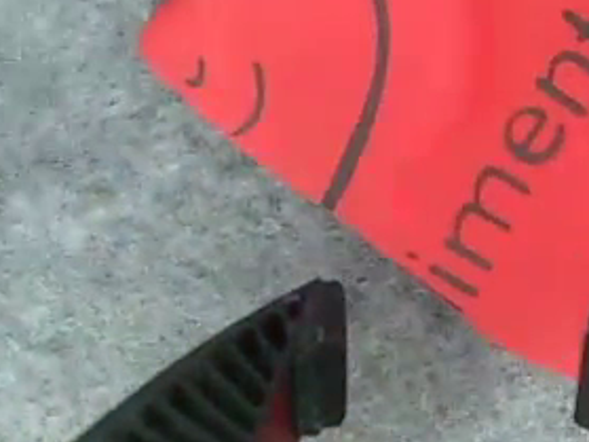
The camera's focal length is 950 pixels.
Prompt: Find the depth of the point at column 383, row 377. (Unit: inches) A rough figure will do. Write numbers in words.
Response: Ten inches

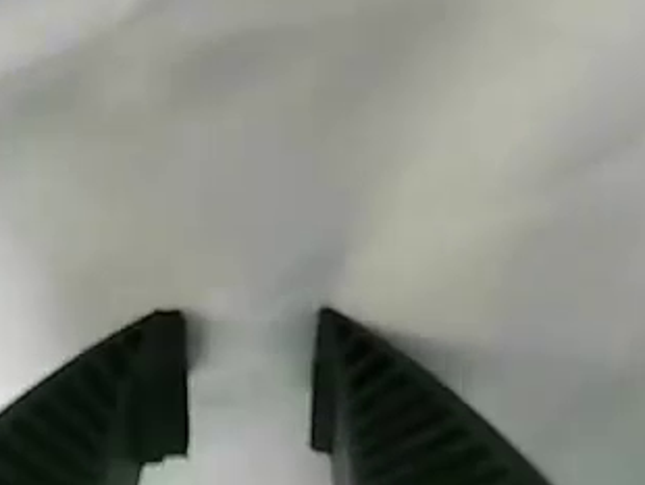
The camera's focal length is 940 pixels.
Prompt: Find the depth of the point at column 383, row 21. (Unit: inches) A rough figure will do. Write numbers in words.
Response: Five inches

